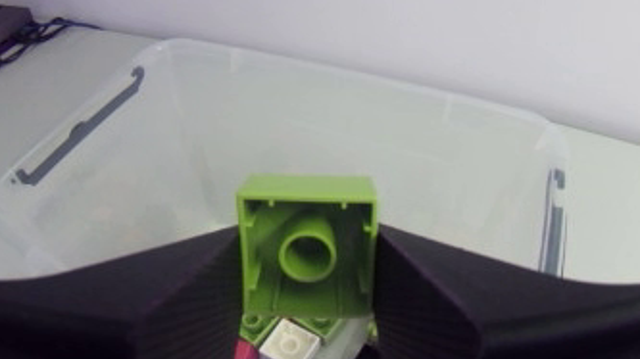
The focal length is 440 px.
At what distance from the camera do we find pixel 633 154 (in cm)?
44.8

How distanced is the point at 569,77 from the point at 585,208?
0.155 m

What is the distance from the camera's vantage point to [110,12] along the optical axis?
62.0cm

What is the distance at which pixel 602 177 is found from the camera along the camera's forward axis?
433mm

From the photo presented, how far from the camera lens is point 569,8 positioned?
395 millimetres

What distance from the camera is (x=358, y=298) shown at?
0.349ft

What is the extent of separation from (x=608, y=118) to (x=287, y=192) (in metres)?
0.514

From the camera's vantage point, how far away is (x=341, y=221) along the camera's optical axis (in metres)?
0.104

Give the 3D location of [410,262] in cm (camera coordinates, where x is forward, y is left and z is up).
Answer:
(7.3, -1.5, -1.4)

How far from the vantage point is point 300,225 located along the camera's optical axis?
0.100 meters

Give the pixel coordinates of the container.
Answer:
(81,127)

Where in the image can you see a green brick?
[304,239]

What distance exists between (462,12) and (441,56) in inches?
2.40

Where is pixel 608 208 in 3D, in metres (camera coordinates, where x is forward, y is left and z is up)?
(0.408, -0.316, -0.042)

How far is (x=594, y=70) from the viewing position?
426 millimetres
